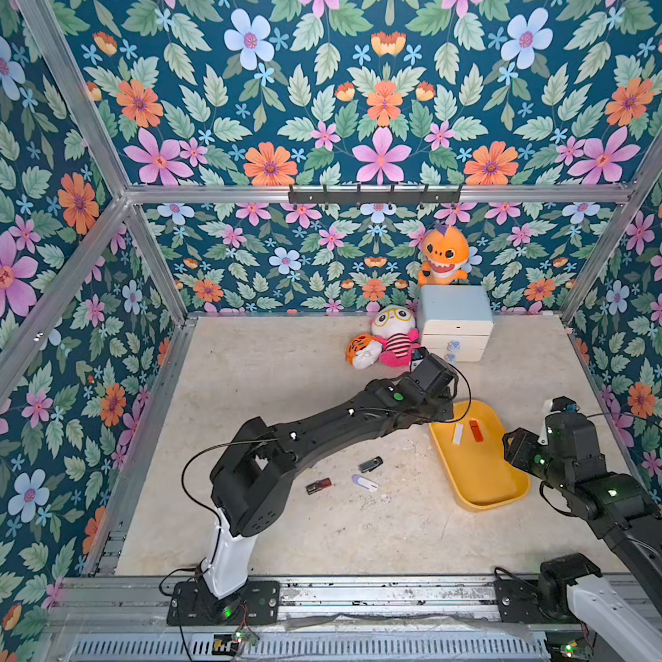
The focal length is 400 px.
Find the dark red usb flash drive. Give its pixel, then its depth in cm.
(316, 486), 89.1 cm
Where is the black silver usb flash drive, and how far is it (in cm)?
(369, 466), 92.1 cm
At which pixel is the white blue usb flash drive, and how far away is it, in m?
(361, 481), 0.897 m
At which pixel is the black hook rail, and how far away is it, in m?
(294, 198), 0.939 m
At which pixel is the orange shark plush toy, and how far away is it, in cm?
(445, 254), 98.5 cm
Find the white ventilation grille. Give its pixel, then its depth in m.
(76, 647), 0.713 m
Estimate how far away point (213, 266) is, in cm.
113.8
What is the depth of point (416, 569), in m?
0.79
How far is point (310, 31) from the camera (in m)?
0.72
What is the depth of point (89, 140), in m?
0.84
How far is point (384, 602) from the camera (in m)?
0.77
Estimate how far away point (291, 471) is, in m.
0.47
